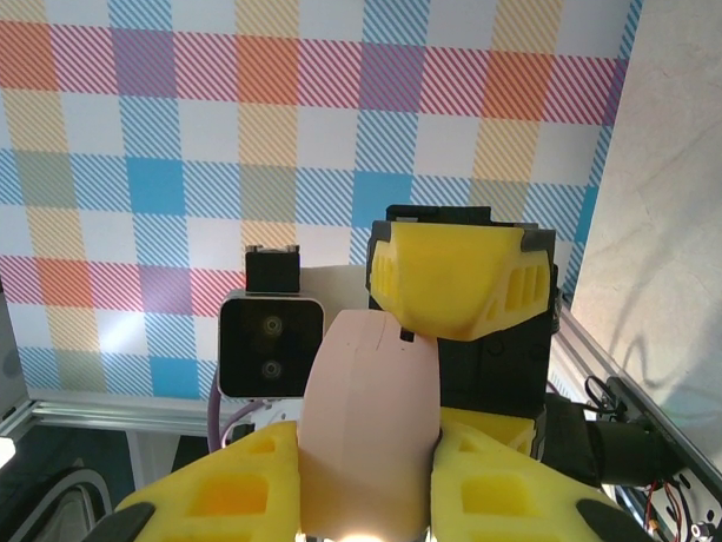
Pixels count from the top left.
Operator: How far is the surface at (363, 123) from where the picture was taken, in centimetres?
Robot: 66.8
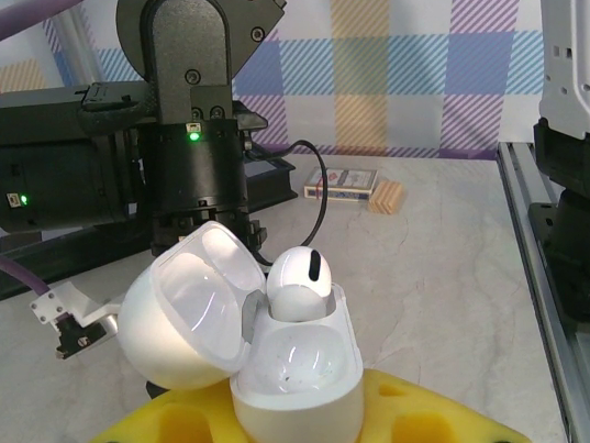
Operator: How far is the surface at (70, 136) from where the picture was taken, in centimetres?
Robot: 20.8
